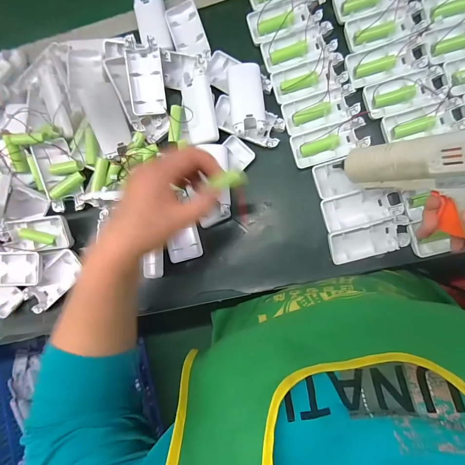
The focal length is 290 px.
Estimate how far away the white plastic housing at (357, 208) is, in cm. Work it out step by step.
Endpoints: (323, 218), (401, 200)
Actual size ≈ 10.0 cm
Apparent size = √((401 - 323)² + (218 - 200)²) = 80 px
Depth = focal length · actual size / apparent size = 290 · 10.0 / 80 = 36.2 cm
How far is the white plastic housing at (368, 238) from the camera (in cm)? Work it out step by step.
Endpoints: (329, 251), (407, 233)
Actual size ≈ 9.9 cm
Apparent size = √((407 - 329)² + (251 - 233)²) = 80 px
Depth = focal length · actual size / apparent size = 290 · 9.9 / 80 = 35.9 cm
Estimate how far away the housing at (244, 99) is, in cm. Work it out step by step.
Endpoints: (238, 64), (244, 134)
Actual size ≈ 9.3 cm
Apparent size = √((244 - 238)² + (134 - 64)²) = 70 px
Depth = focal length · actual size / apparent size = 290 · 9.3 / 70 = 38.5 cm
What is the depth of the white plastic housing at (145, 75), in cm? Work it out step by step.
Endpoints: (142, 46), (151, 115)
Actual size ≈ 9.1 cm
Apparent size = √((151 - 142)² + (115 - 46)²) = 70 px
Depth = focal length · actual size / apparent size = 290 · 9.1 / 70 = 37.7 cm
